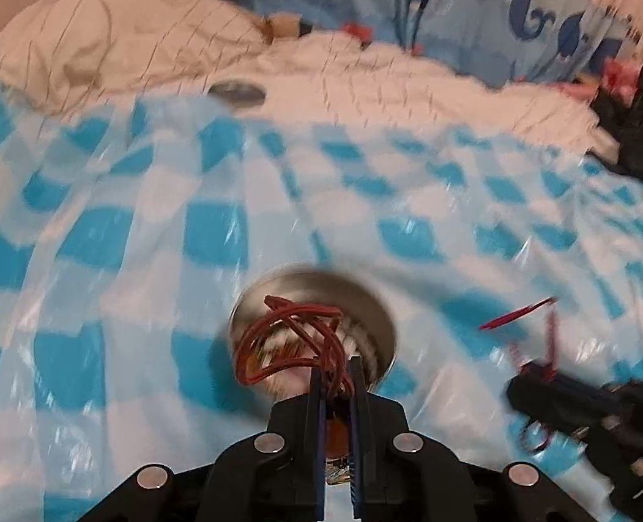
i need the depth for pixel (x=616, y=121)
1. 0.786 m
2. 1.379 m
1
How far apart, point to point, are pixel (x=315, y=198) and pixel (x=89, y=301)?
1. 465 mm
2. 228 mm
2
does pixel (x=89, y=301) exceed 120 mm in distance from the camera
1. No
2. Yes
2
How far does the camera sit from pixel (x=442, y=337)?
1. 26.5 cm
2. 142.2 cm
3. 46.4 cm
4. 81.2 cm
1
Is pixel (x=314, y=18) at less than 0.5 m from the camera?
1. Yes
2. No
2
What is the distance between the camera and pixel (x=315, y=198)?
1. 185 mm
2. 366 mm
2
